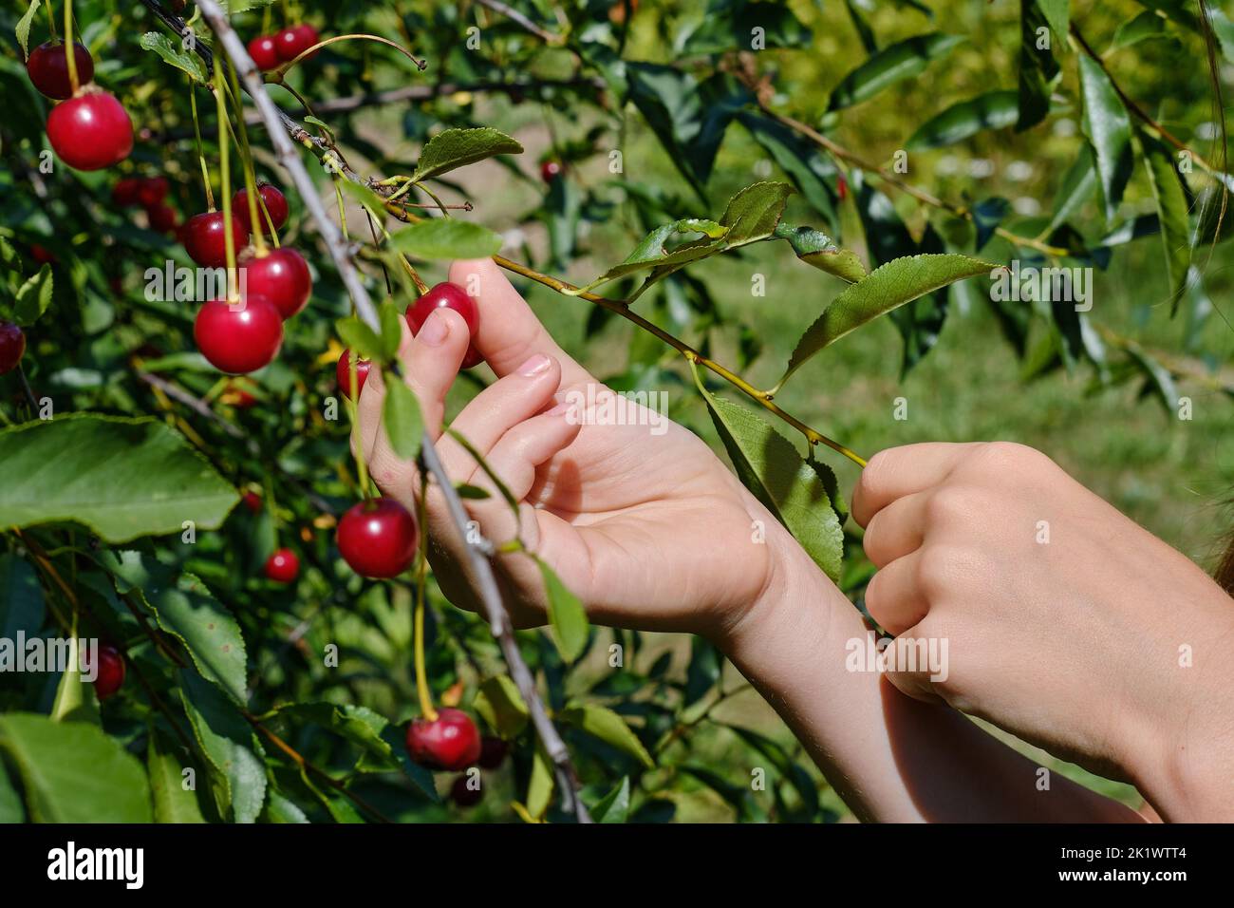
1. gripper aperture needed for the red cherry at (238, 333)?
2.0 cm, roughly.
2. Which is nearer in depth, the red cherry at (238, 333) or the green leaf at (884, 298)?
That would be the red cherry.
